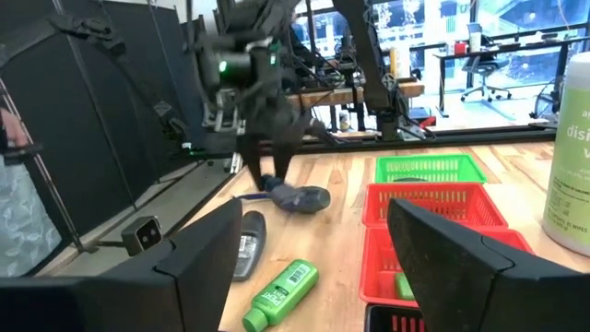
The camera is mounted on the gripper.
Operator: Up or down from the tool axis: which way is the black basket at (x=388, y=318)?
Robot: Down.
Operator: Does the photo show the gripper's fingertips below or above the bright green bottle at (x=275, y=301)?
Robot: Above.
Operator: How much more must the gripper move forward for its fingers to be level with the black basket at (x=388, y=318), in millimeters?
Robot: 88 millimeters.
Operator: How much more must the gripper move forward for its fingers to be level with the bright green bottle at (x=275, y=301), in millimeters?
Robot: 142 millimeters.
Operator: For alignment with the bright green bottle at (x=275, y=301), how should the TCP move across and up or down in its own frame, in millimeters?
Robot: 29 millimeters left, 182 millimeters down.
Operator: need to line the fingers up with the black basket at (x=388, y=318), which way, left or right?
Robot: Right.
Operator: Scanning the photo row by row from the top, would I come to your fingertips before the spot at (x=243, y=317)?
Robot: Yes.
